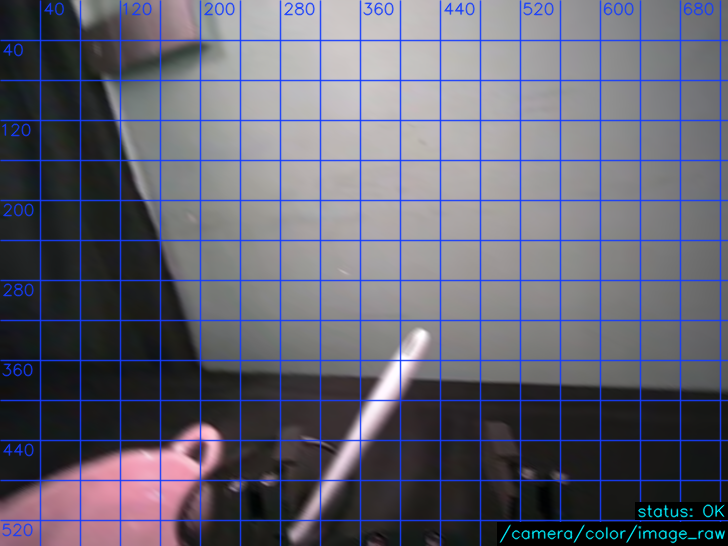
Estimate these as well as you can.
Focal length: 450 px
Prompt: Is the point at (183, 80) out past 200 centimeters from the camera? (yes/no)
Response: No

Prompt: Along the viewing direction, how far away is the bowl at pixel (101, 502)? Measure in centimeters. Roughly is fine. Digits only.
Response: 34

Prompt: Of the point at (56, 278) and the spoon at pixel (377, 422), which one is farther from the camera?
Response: point at (56, 278)

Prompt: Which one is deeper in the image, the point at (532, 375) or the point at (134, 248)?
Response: point at (134, 248)

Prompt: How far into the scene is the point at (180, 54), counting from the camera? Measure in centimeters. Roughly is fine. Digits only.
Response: 81

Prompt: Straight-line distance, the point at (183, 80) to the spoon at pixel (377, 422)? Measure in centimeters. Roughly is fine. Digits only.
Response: 83

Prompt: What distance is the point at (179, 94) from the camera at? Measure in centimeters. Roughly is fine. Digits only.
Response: 85

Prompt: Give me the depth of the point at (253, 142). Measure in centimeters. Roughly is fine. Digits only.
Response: 83

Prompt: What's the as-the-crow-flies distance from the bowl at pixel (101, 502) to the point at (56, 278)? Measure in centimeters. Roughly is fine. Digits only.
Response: 69

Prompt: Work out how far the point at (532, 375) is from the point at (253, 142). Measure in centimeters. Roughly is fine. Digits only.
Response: 66

